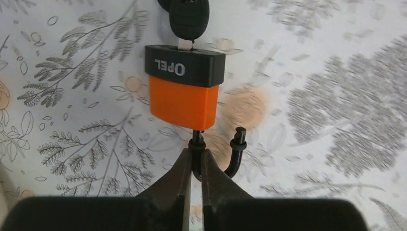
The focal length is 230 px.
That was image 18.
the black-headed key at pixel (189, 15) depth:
12cm
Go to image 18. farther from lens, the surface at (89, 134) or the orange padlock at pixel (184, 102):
the surface at (89, 134)
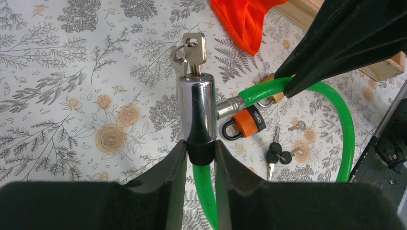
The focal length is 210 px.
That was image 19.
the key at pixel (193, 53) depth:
12cm
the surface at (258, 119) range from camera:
34cm
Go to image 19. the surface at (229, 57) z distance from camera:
38cm
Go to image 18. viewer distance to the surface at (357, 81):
15cm
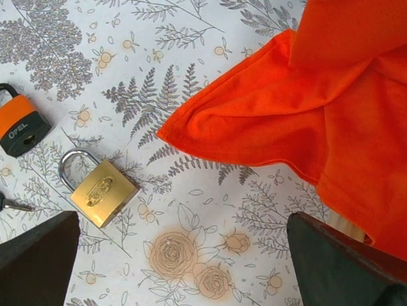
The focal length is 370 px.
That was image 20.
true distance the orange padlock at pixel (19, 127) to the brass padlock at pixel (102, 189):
10cm
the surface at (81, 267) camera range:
32cm
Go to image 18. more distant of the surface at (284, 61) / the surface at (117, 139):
the surface at (117, 139)
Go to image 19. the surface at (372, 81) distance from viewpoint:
50cm
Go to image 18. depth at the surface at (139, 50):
15cm
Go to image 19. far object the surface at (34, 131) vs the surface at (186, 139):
the surface at (34, 131)
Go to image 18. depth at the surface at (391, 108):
15cm
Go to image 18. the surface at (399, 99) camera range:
15cm
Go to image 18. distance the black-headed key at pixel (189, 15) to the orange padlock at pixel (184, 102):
4cm
